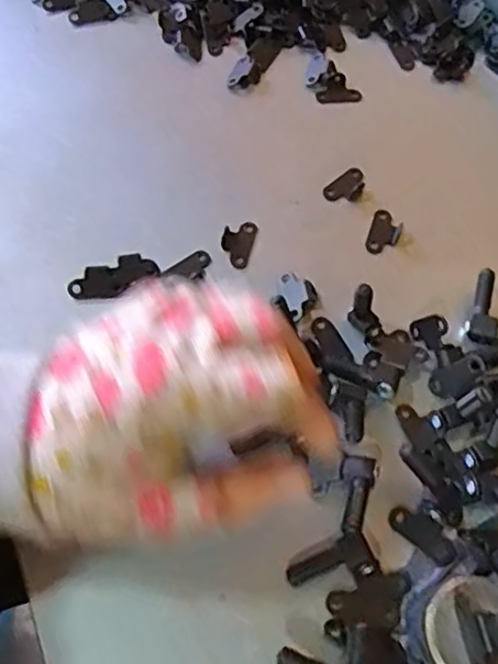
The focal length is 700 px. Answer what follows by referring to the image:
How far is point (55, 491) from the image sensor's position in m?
0.24

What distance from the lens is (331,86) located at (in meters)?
0.43

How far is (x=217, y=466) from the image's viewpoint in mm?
262

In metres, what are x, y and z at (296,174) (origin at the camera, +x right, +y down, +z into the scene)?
(0.027, -0.092, 0.394)

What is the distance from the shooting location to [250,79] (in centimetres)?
42.9

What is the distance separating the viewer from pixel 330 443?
0.833 feet

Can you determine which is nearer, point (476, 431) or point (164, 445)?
point (164, 445)

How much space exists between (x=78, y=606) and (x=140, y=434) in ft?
0.34

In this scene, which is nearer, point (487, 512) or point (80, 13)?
point (487, 512)

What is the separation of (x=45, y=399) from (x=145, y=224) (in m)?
0.15

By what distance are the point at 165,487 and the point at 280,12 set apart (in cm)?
34.2

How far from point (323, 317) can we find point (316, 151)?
0.11 meters

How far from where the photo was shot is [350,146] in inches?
16.05

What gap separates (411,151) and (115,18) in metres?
0.22

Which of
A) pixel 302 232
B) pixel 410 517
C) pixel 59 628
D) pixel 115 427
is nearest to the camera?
pixel 115 427

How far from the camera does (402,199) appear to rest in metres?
0.39

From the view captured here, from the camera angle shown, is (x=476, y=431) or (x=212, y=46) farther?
(x=212, y=46)

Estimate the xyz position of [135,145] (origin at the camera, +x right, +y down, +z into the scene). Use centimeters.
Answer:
(-6.6, -10.9, 39.5)

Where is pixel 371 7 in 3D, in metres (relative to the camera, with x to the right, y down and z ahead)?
(0.084, -0.223, 0.453)

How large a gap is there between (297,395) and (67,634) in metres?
0.14

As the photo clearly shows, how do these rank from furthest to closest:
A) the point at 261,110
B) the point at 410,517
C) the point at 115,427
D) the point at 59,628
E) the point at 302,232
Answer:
the point at 261,110
the point at 302,232
the point at 410,517
the point at 59,628
the point at 115,427

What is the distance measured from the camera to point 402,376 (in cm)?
34.2

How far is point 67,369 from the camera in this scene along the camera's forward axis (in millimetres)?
244
